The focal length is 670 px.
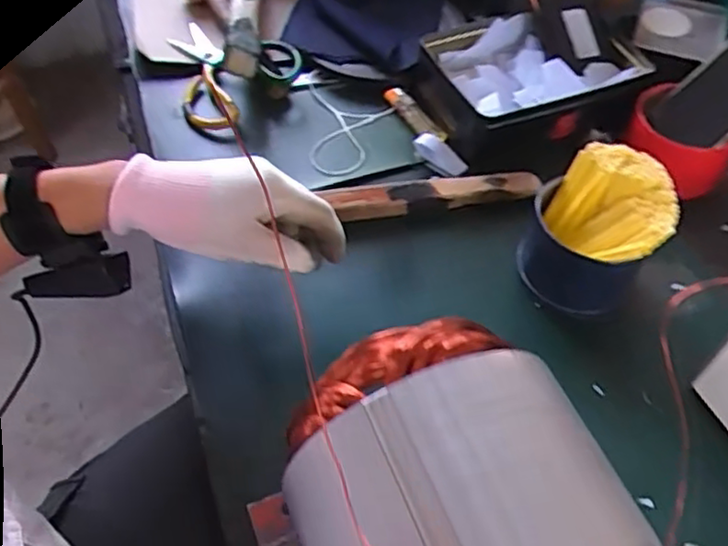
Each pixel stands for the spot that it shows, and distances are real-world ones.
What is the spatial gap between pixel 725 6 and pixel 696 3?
3.5 centimetres

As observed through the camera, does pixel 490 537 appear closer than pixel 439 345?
Yes

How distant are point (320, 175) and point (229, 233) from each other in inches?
10.13

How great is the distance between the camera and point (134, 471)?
2.079 feet

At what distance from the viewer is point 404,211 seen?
63.7 cm

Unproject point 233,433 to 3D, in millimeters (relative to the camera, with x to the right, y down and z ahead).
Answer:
(-97, 120, 503)

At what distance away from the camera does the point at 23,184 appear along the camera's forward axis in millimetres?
448

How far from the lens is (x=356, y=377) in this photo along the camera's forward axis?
33.4cm

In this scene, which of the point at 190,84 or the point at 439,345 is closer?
the point at 439,345

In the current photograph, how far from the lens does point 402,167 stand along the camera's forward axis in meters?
0.677

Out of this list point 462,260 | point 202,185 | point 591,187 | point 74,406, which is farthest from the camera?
point 74,406

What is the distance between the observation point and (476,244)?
0.624 metres

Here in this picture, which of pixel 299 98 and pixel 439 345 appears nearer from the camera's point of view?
pixel 439 345

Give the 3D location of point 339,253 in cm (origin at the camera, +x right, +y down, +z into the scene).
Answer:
(-1.8, -1.5, 49.6)

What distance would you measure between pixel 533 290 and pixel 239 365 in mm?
262

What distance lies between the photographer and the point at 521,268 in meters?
0.605

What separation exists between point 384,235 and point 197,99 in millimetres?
280

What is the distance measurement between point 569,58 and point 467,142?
16.0 centimetres

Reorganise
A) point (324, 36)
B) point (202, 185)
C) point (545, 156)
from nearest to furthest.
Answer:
1. point (202, 185)
2. point (545, 156)
3. point (324, 36)

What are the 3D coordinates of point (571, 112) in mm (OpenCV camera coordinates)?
(207, -160, 675)

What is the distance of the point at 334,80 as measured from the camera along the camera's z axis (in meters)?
0.760

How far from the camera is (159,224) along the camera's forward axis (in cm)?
44.5

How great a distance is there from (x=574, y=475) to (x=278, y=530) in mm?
221
